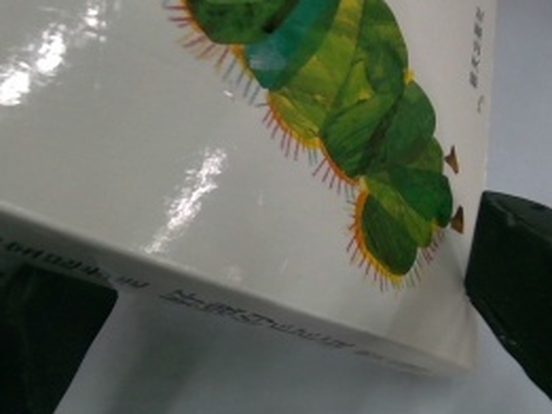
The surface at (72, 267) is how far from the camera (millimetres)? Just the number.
61

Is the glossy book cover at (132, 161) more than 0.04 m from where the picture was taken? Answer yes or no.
Yes

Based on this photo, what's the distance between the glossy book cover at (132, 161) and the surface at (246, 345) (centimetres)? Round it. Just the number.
7

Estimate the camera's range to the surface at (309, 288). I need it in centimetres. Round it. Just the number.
7

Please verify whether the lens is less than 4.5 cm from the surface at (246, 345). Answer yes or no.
No

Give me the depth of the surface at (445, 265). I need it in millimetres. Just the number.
96

